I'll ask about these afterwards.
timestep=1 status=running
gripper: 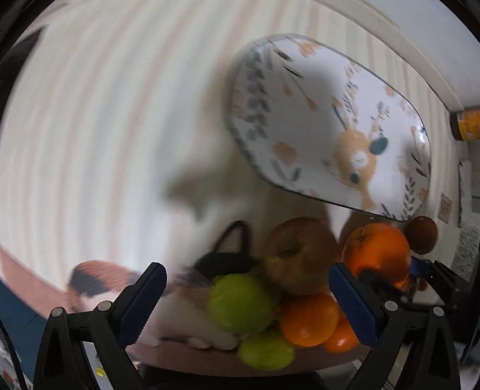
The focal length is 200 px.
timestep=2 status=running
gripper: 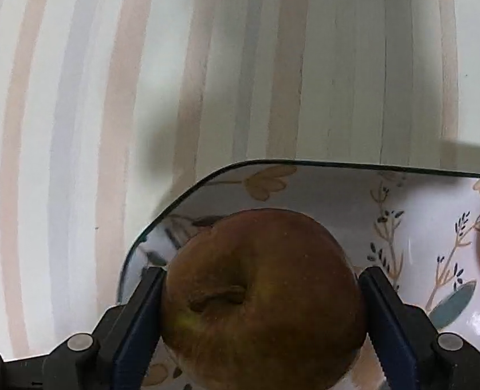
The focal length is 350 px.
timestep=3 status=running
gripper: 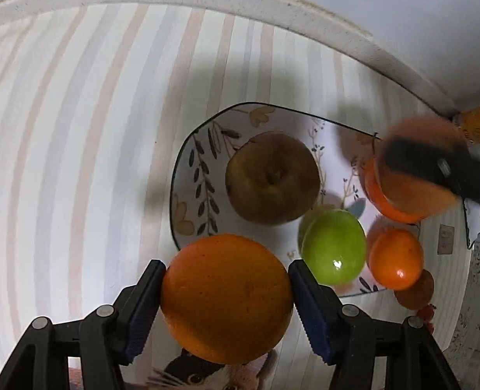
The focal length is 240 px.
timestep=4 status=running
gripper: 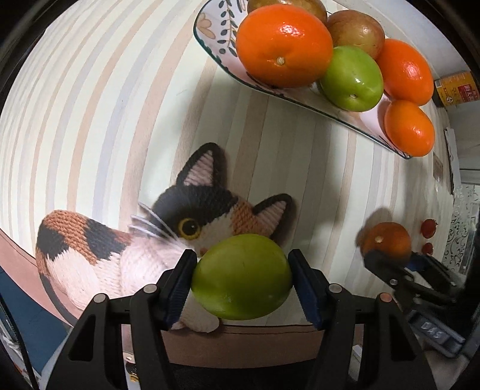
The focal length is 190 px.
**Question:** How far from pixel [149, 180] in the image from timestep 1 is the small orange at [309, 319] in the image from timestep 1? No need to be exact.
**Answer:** 18 cm

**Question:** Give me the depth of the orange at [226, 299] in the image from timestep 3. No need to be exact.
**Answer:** 8 cm

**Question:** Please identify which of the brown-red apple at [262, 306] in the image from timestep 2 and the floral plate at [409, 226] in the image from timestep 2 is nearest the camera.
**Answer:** the brown-red apple

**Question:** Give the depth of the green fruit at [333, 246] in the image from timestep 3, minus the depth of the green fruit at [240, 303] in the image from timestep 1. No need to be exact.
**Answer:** 3 cm

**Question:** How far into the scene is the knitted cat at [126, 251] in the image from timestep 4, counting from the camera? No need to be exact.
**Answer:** 12 cm

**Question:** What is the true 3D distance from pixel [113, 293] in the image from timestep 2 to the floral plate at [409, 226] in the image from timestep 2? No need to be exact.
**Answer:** 16 cm

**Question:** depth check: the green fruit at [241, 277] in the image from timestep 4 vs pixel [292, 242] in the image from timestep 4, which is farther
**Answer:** pixel [292, 242] in the image from timestep 4

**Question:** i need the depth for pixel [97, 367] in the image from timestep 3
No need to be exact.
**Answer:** 4 cm

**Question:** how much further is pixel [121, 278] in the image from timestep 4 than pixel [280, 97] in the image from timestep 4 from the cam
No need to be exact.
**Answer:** 2 cm

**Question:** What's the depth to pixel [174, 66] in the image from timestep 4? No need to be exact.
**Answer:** 11 cm

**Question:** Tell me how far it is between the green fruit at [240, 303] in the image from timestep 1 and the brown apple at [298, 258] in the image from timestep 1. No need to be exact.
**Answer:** 6 cm

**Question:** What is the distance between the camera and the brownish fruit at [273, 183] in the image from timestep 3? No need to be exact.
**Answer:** 14 cm

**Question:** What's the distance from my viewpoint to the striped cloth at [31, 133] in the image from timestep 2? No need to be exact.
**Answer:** 16 cm

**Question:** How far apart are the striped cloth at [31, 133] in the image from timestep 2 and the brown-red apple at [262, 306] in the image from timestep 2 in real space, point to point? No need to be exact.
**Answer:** 15 cm

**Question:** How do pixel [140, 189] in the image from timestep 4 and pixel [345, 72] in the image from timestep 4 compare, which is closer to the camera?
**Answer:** pixel [345, 72] in the image from timestep 4

